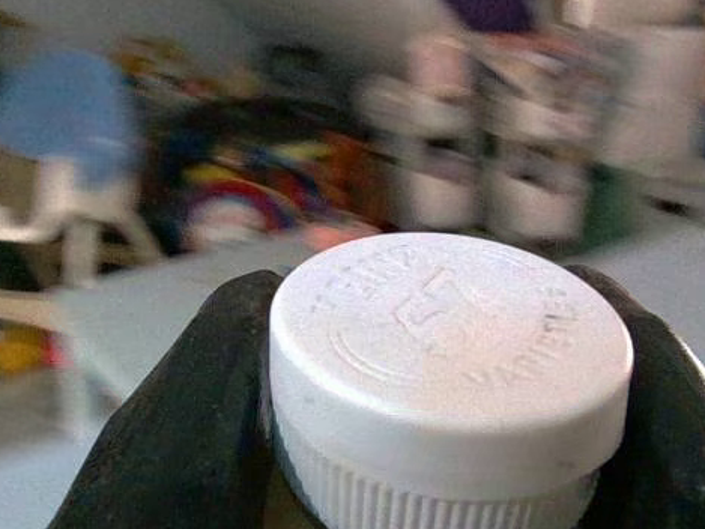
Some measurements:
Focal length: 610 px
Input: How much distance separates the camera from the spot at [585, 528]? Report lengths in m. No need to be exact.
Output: Roughly 0.07m.
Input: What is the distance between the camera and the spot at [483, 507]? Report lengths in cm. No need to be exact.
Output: The camera is 5cm from the spot at [483, 507].
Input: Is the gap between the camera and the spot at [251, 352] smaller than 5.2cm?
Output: No.
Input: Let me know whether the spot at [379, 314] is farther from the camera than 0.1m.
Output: No.
